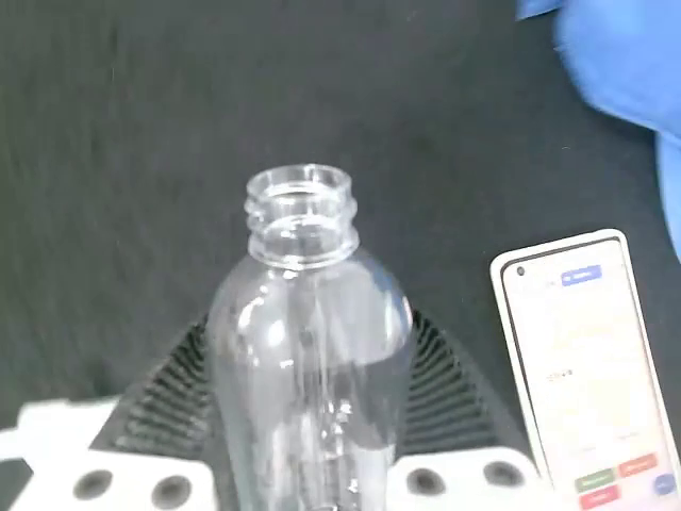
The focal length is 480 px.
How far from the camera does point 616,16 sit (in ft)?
0.746

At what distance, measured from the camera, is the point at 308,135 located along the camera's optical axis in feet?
0.782

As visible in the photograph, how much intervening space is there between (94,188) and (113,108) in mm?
39

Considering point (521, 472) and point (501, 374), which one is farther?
point (501, 374)

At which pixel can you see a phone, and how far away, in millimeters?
(581,374), 257 millimeters

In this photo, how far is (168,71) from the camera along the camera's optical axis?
9.01 inches

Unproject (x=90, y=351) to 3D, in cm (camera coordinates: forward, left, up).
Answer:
(21.8, 11.7, -4.3)

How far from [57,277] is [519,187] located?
230 mm

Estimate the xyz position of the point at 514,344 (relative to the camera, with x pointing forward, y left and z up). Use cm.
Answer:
(25.2, -8.6, -4.6)

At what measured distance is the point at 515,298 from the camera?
253 millimetres

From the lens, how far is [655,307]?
10.52 inches

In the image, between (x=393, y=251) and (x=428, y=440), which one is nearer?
(x=428, y=440)

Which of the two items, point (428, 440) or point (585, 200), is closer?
point (428, 440)

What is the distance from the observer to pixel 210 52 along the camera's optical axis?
0.232 m

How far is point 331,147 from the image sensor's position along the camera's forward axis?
240 millimetres

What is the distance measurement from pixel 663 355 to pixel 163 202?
277 millimetres

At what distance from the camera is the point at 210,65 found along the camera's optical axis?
23.2cm
